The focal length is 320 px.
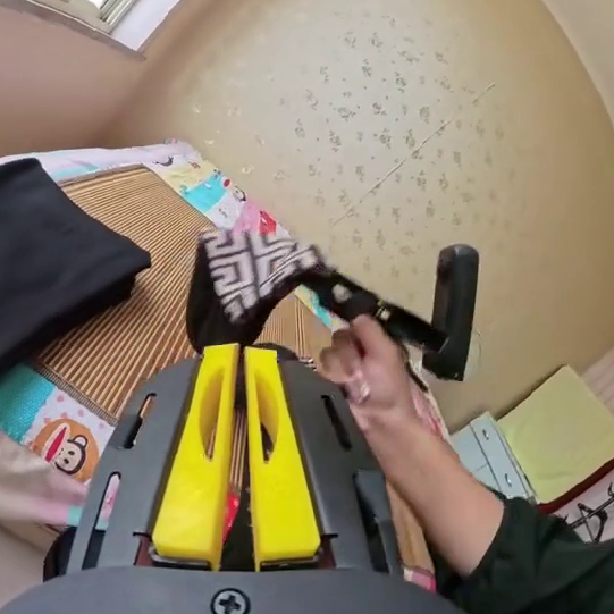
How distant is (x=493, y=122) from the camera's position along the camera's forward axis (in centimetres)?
161.4

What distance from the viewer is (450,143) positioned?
1682mm

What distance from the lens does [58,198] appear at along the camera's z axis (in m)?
0.435

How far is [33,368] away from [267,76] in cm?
180.9

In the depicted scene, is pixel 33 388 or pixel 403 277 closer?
pixel 33 388

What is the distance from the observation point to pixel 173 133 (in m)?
1.597

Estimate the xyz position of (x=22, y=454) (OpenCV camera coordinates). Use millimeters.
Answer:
(-310, 155, 234)

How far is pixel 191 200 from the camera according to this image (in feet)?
3.553

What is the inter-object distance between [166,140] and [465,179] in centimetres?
173.9

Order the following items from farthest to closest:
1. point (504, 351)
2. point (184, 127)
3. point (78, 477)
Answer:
1. point (504, 351)
2. point (184, 127)
3. point (78, 477)

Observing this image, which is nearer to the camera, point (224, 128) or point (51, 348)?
point (51, 348)

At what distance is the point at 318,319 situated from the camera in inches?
49.04

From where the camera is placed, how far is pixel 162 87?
1484 mm

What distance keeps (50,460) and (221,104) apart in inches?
72.59

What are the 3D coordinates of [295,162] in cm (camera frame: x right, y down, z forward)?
(-4.1, -80.2, 171.9)

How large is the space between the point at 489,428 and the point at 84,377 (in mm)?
2929

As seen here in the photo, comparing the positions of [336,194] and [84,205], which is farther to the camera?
[336,194]

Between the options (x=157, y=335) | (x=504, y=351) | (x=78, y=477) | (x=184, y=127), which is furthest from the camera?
(x=504, y=351)

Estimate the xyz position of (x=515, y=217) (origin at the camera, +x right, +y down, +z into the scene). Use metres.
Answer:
(1.368, -0.609, 1.864)

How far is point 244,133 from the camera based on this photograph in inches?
64.40

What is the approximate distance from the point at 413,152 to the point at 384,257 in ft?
2.101

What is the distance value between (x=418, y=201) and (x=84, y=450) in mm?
1958

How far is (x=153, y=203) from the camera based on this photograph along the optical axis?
0.835m
